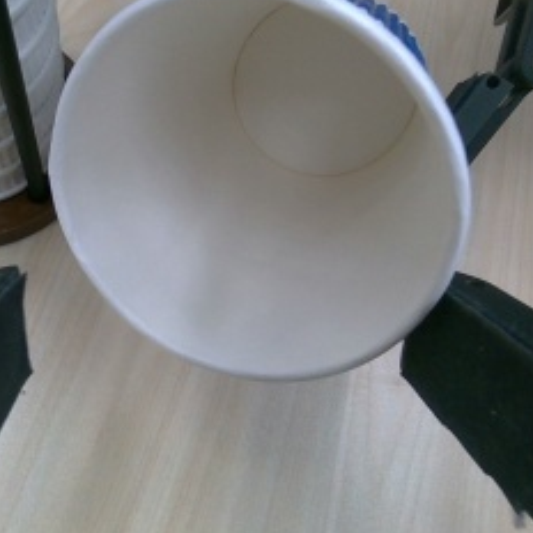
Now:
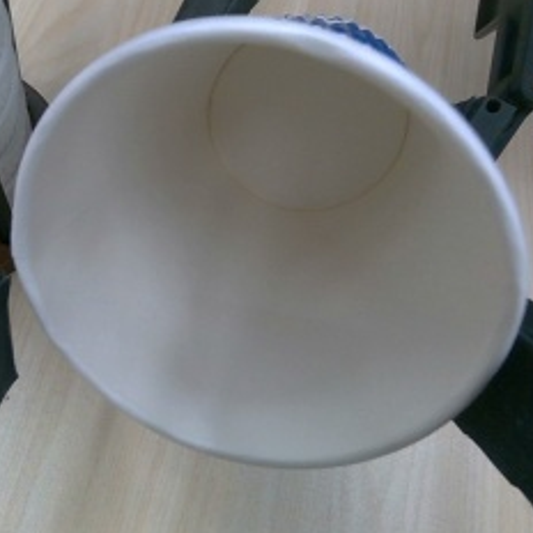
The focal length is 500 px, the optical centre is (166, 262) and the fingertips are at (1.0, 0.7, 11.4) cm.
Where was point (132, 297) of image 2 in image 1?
[157, 244]
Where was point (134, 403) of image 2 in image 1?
[161, 333]
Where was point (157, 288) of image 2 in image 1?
[181, 239]
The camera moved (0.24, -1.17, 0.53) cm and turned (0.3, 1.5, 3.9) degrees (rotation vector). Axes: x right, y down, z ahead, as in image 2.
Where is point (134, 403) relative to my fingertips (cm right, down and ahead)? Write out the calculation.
Match in image 1: (161, 333)
Lens distortion: small
Without the rotation = (161, 333) rotated by (-0.3, -1.5, -3.9) degrees = (153, 336)
Shift in y = 336 - 403 = -67 px
Pixels from centre = 336 - 262 = 74 px
Depth = (focal length * move down - pixels from centre * move ahead) / shift = (500 * (-1.17) - 74 * 0.53) / (-67) = (-585 - 39.22) / (-67) = -624.22 / (-67) = 9.3 cm
Right of the camera = (x - centre x) * depth / focal length = (134 - 166) * 9.3 / 500 = -0.6 cm
Down from the camera = (y - centre y) * depth / focal length = (403 - 262) * 9.3 / 500 = 2.6 cm
From the fingertips = (right, down, depth) - fingertips = (-0.6, 2.6, 9.3) - (1.0, 0.7, 11.4) = (-1.6, 1.9, -2.1) cm
Between the fingers? maybe
